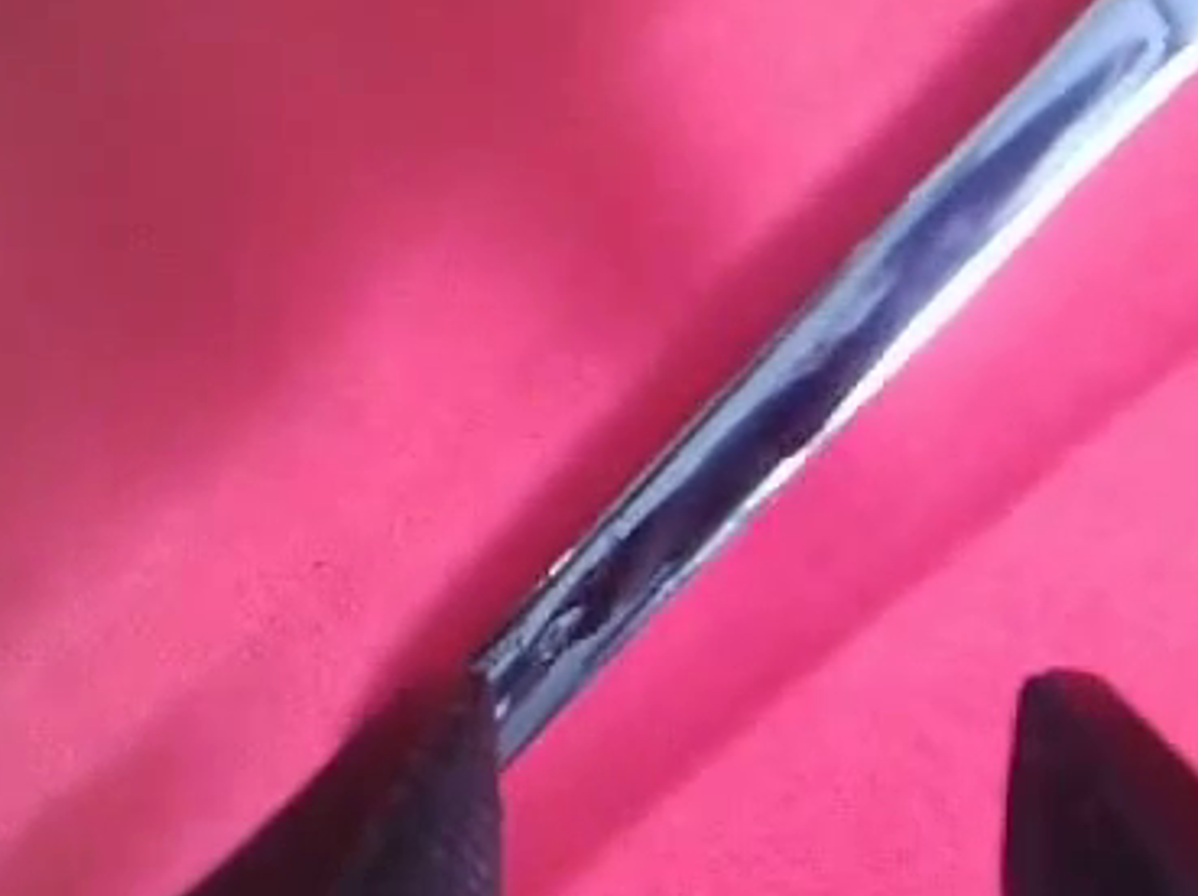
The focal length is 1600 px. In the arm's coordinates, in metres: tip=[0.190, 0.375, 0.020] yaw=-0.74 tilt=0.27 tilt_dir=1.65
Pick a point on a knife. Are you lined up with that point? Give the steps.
Knife: at (949, 248)
Spot straight below the gripper: (819, 655)
Offset right in the picture ≈ 0.010 m
Offset up in the picture ≈ 0.038 m
Picture right, in the arm's axes = (cos(yaw), sin(yaw)) = (cos(-0.74), sin(-0.74)) = (0.738, -0.674)
Picture up, in the arm's axes = (-sin(yaw), cos(yaw)) = (0.674, 0.738)
Move = offset right · picture right + offset up · picture up = 0.010 · (0.738, -0.674) + 0.038 · (0.674, 0.738) = (0.033, 0.021) m
Goal = tip + move = (0.190, 0.375) + (0.033, 0.021) = (0.223, 0.396) m
Distance to move = √(0.033² + 0.021²) = 0.039 m
Lined up (within 0.02 m)? 0.039 ≥ 0.02, so no
